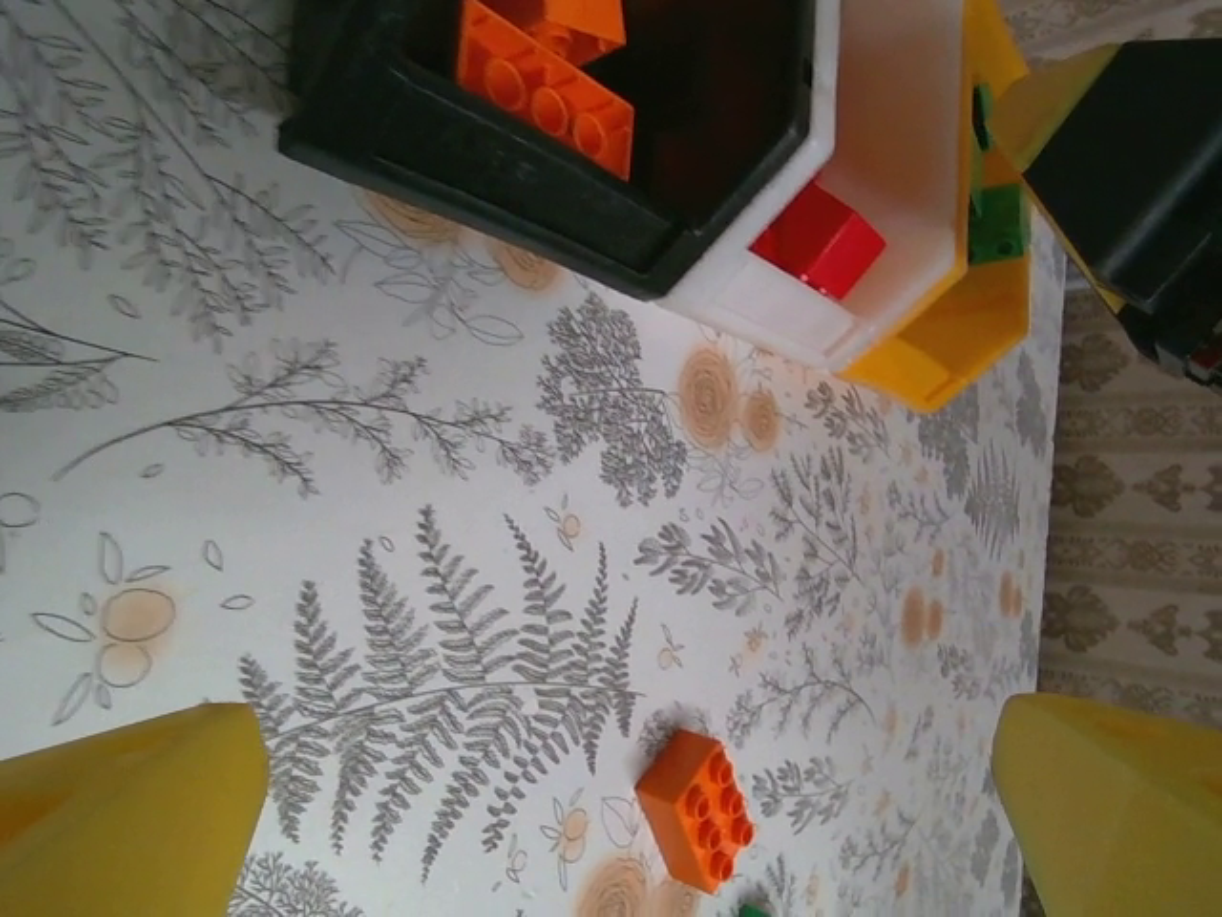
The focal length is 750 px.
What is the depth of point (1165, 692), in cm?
69.0
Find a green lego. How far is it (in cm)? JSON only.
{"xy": [999, 234], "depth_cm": 36.2}
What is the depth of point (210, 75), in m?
0.162
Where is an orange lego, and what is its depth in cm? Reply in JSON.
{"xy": [694, 803], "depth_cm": 26.0}
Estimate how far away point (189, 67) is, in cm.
15.9
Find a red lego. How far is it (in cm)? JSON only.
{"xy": [821, 239], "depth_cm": 28.1}
